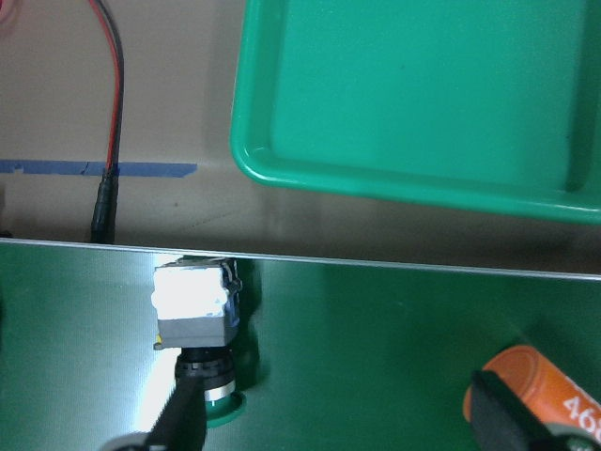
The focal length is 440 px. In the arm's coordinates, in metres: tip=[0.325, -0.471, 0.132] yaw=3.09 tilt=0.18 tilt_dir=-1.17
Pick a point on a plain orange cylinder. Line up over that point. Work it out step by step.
Plain orange cylinder: at (547, 392)
Spot straight below the gripper: (336, 342)
Offset right in the picture: about 0.086 m
Offset up in the picture: about -0.012 m
Picture right, in the arm's axes = (cos(yaw), sin(yaw)) = (cos(3.09), sin(3.09)) = (-0.999, 0.052)
Picture up, in the arm's axes = (-sin(yaw), cos(yaw)) = (-0.052, -0.999)
Move = offset right * picture right + offset up * picture up = 0.086 * (-0.999, 0.052) + (-0.012) * (-0.052, -0.999) = (-0.085, 0.016) m
Goal = tip + move = (0.325, -0.471) + (-0.085, 0.016) = (0.240, -0.455) m
Distance to move = sqrt((-0.085)^2 + 0.016^2) = 0.086 m
Already lined up (within 0.02 m)? 0.086 >= 0.02, so no
